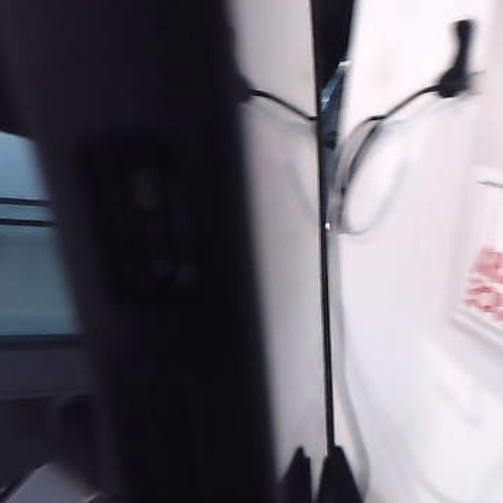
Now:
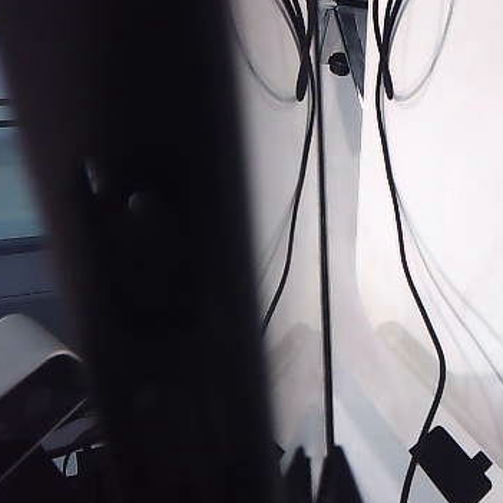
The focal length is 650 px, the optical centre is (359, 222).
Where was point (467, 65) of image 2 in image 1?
[411, 230]
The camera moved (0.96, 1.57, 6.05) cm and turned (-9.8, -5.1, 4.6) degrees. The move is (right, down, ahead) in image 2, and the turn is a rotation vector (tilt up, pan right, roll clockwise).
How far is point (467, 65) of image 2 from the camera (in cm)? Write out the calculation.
In image 1: (411, 230)
Lens distortion: small
Without the rotation = (411, 230) rotated by (9.8, 5.1, -4.6) degrees = (467, 111)
Shift in y = 111 - 65 = 46 px
Pixels from centre = 111 - 222 = -111 px
Depth = (focal length * move down - pixels from centre * move ahead) / shift = (650 * 1.57 - (-111) * 6.05) / 46 = (1020.5 - (-671.55)) / 46 = 1692.05 / 46 = 36.8 cm
